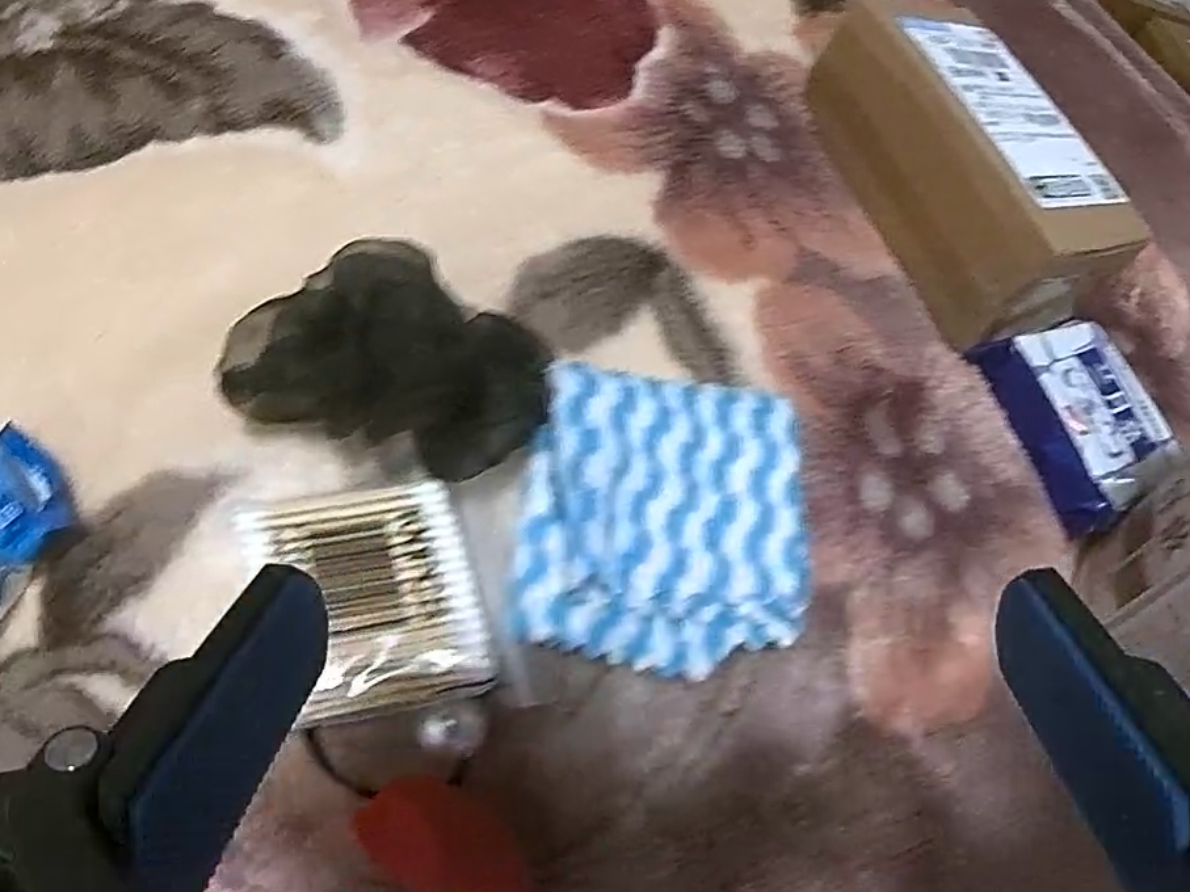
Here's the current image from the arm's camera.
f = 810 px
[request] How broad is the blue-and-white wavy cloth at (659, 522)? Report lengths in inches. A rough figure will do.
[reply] Approximately 4 inches.
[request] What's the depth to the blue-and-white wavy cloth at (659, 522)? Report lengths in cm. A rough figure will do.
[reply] Approximately 25 centimetres.
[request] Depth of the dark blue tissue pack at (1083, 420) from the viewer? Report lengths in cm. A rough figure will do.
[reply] Approximately 33 centimetres.
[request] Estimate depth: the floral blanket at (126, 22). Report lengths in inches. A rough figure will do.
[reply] Approximately 14 inches.
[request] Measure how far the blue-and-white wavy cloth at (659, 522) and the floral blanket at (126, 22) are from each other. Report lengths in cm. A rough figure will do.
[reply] Approximately 39 centimetres.
